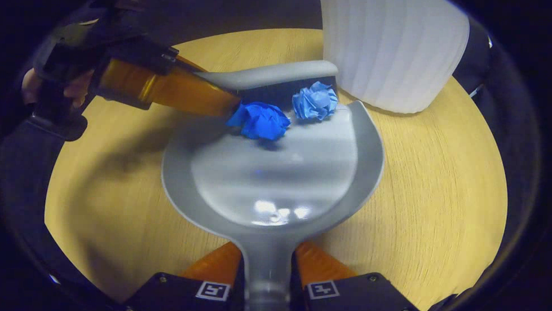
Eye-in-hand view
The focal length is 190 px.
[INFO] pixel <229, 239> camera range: 12 centimeters
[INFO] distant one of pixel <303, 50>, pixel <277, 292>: pixel <303, 50>
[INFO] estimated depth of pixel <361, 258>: 12 centimeters
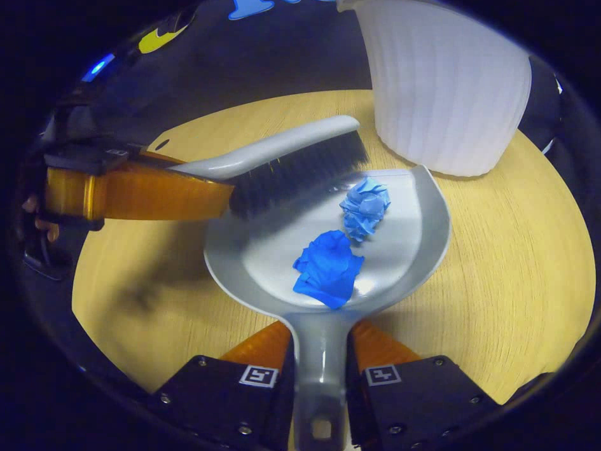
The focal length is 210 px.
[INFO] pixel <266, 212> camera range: 19 centimeters
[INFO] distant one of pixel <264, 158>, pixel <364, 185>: pixel <364, 185>
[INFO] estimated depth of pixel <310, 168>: 18 centimeters
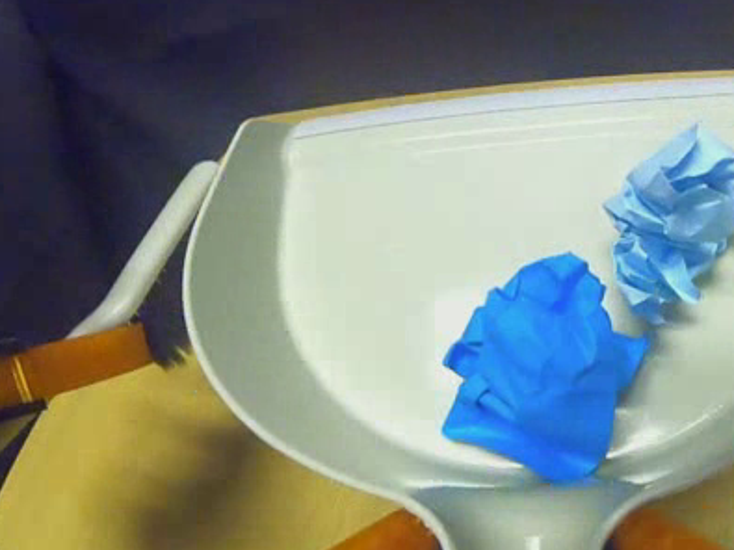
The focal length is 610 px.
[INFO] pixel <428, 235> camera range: 18 centimeters
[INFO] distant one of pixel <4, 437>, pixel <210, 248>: pixel <4, 437>
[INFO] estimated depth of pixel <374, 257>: 18 centimeters
